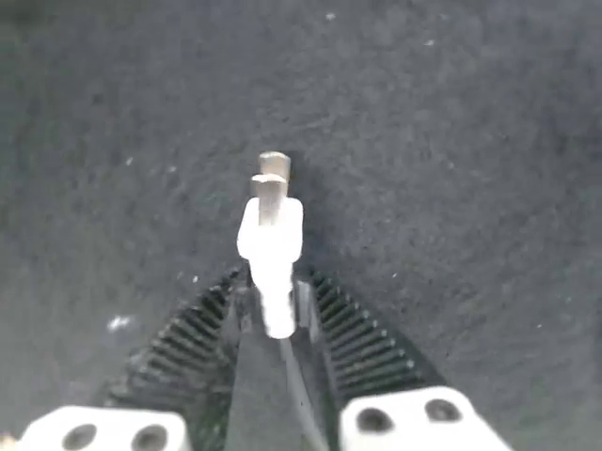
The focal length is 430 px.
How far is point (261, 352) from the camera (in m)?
0.14
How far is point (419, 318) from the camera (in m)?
0.13
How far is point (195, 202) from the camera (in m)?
0.11
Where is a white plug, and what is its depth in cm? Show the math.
Pixel: (270, 236)
Opposite edges: (237, 244), (301, 246)
Size in the image = √((301 - 237)² + (246 - 244)²) = 64 px
Physical size ≈ 1.6 cm
Depth = focal length · physical size / size in the image = 430 · 1.6 / 64 = 10.8 cm
